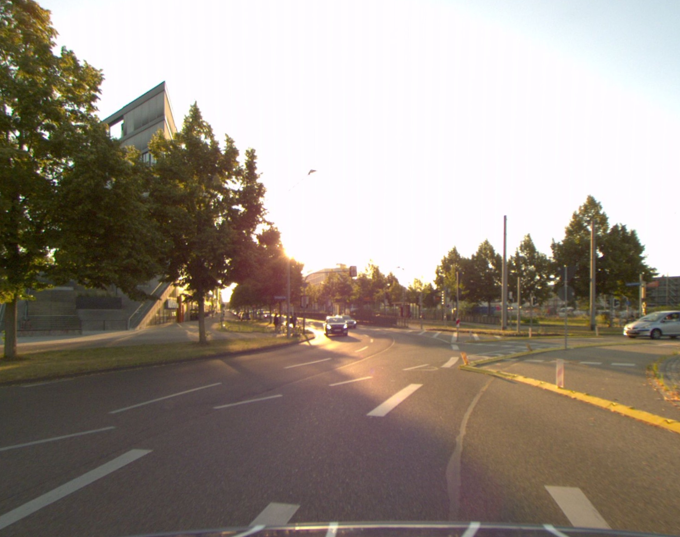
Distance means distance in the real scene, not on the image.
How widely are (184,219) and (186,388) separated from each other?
1179cm

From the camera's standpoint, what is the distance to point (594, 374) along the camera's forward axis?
10.2 m

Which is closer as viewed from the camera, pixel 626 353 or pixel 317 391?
pixel 317 391

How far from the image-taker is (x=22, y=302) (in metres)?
14.4

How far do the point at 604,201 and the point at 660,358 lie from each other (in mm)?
43040

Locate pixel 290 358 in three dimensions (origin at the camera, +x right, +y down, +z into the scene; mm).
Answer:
(-1904, 3490, 15740)

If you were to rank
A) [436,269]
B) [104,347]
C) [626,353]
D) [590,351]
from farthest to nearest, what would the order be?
[436,269]
[104,347]
[590,351]
[626,353]

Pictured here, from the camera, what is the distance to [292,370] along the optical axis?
12.2m

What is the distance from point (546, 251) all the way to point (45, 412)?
200 feet

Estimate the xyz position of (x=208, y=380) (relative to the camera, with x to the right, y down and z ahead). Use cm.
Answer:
(-338, 290, 1044)

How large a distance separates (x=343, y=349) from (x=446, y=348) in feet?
15.4

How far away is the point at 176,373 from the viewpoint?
11.9 m

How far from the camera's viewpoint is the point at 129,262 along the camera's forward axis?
1471 centimetres

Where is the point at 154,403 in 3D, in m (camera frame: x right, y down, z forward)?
(-3.54, 2.58, 7.67)

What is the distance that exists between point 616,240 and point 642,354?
37.9 meters

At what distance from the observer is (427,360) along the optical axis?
13.8 meters

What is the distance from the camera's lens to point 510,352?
15899 mm

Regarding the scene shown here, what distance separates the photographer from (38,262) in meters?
15.6

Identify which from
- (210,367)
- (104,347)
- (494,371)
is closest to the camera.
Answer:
(494,371)

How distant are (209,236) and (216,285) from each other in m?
4.90

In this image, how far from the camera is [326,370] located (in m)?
12.2

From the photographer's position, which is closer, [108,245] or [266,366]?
[266,366]

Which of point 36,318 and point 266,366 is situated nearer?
point 266,366
